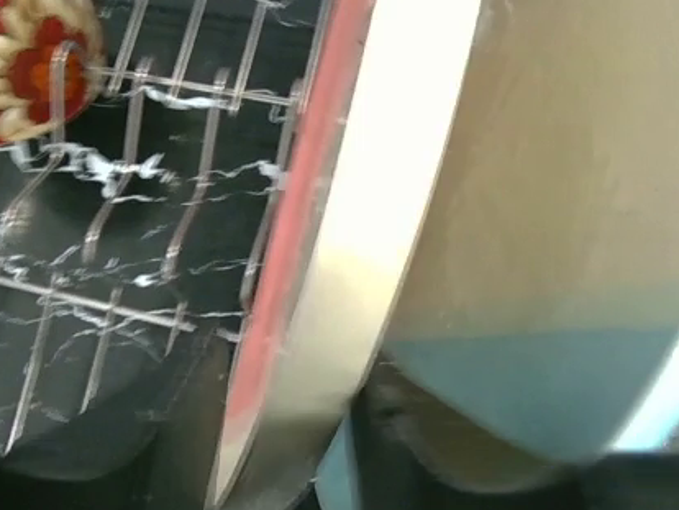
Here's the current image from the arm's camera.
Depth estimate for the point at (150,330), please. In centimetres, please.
29.9 centimetres
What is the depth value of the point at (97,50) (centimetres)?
26.7 centimetres
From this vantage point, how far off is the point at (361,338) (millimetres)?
100 millimetres
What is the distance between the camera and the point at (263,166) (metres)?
0.312 metres
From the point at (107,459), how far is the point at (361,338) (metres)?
0.043 metres
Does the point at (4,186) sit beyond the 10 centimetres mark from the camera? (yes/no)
yes
